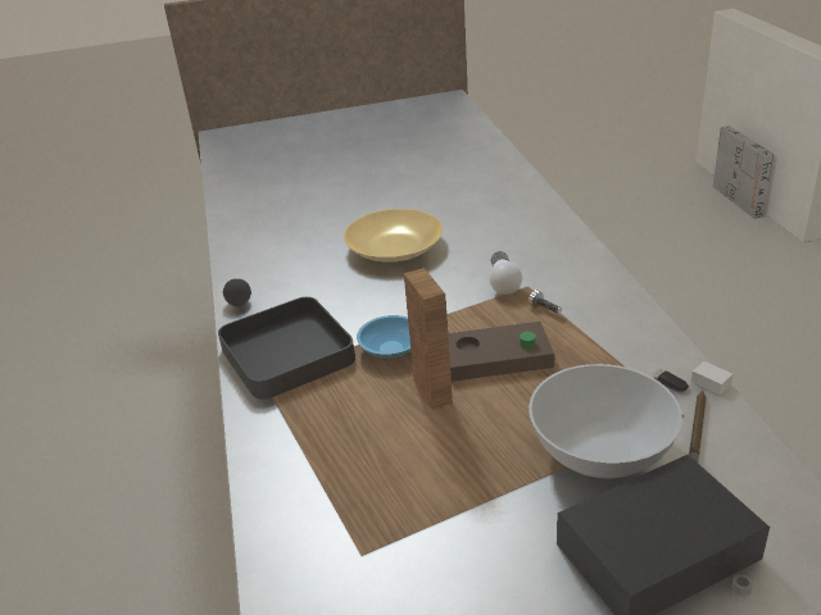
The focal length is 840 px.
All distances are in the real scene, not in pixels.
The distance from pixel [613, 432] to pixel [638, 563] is 8.4 in.
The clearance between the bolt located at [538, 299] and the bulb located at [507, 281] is 1.1 in.
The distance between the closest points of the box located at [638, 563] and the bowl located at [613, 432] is 0.3 in.
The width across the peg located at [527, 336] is 0.8 in.
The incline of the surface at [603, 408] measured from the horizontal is 44°.
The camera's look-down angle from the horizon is 34°.
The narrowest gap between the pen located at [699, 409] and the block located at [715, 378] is 0.4 in.
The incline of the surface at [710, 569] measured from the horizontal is 90°.
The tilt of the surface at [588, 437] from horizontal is 0°.
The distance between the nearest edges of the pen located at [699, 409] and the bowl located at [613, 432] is 1.2 in.
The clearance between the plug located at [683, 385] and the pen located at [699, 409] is 0.6 in.
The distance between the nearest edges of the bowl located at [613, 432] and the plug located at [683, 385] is 2.9 in.
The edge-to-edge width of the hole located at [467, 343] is 1.2 in.
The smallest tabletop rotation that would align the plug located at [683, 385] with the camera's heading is 35°.
